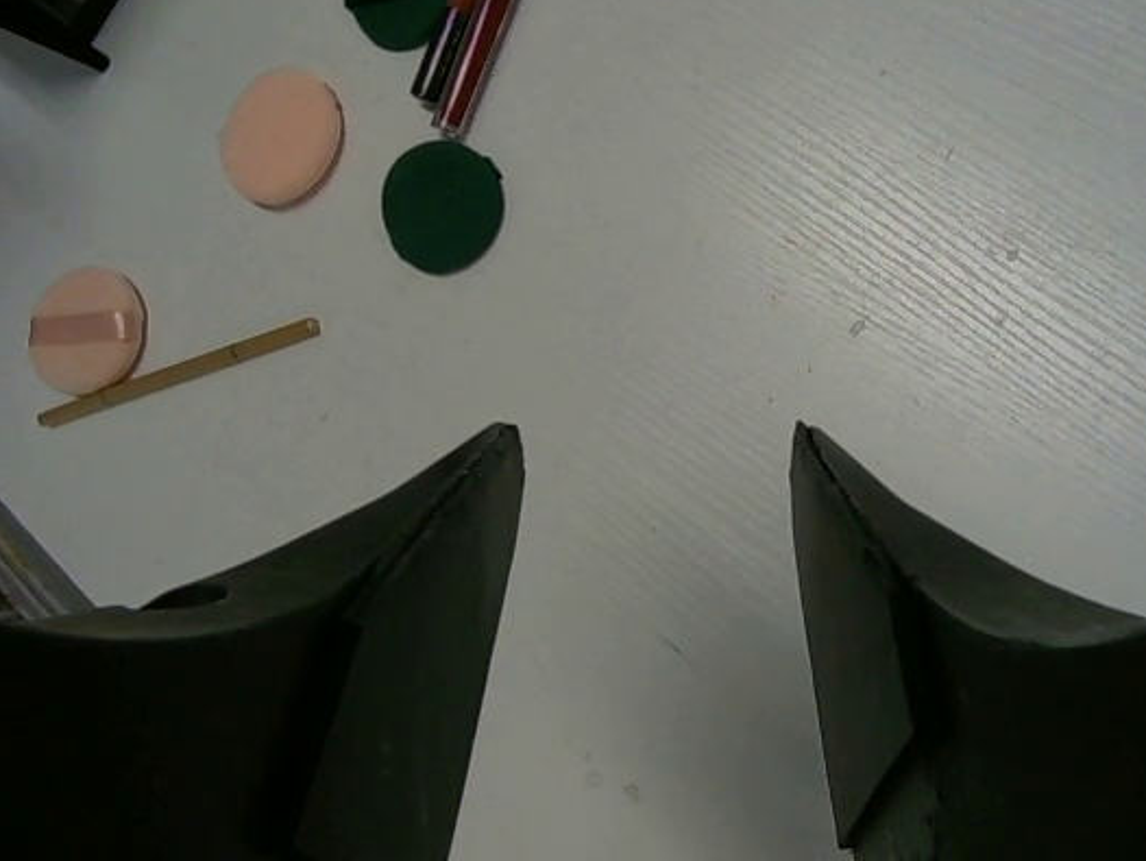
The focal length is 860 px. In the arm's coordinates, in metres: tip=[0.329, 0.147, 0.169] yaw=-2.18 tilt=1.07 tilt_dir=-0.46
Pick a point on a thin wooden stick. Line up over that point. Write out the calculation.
Thin wooden stick: pixel (277, 338)
Spot straight below the gripper: (793, 469)
Offset right in the image ≈ -0.219 m
Offset up in the image ≈ 0.055 m
Image right, in the arm's axes = (cos(yaw), sin(yaw)) = (cos(-2.18), sin(-2.18)) = (-0.572, -0.820)
Image up, in the arm's axes = (-sin(yaw), cos(yaw)) = (0.820, -0.572)
Move = offset right × image right + offset up × image up = -0.219 × (-0.572, -0.820) + 0.055 × (0.820, -0.572) = (0.170, 0.148) m
Target = tip + move = (0.329, 0.147) + (0.170, 0.148) = (0.499, 0.295) m
Distance to move = √(0.170² + 0.148²) = 0.225 m
Lined up to begin with (within 0.02 m)? 0.225 ≥ 0.02, so no
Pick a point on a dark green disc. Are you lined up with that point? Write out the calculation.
Dark green disc: pixel (441, 197)
Spot straight below the gripper: (793, 469)
Offset right in the image ≈ -0.140 m
Offset up in the image ≈ 0.107 m
Image right, in the arm's axes = (cos(yaw), sin(yaw)) = (cos(-2.18), sin(-2.18)) = (-0.572, -0.820)
Image up, in the arm's axes = (-sin(yaw), cos(yaw)) = (0.820, -0.572)
Move = offset right × image right + offset up × image up = -0.140 × (-0.572, -0.820) + 0.107 × (0.820, -0.572) = (0.168, 0.054) m
Target = tip + move = (0.329, 0.147) + (0.168, 0.054) = (0.497, 0.201) m
Distance to move = √(0.168² + 0.054²) = 0.176 m
Lined up (within 0.02 m)? 0.176 ≥ 0.02, so no
